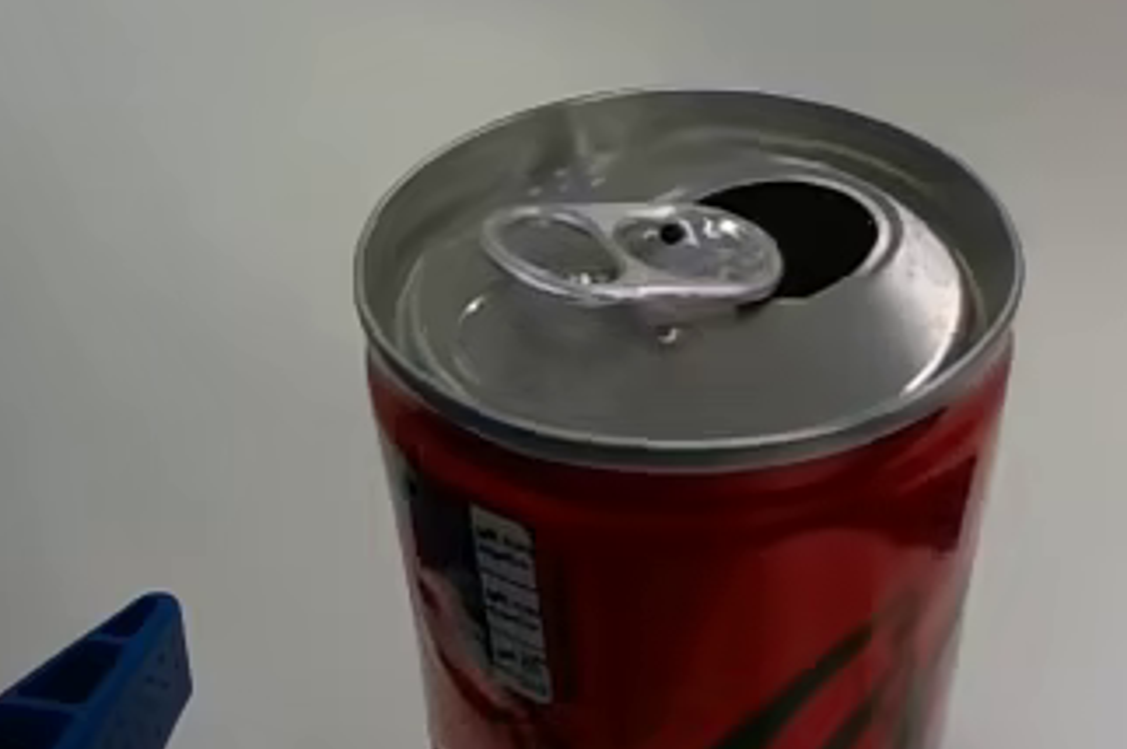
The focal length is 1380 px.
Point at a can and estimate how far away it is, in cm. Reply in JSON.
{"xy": [687, 481], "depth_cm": 9.0}
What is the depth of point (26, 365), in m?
0.27
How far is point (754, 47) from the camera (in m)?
0.39
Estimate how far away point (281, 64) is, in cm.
38.3
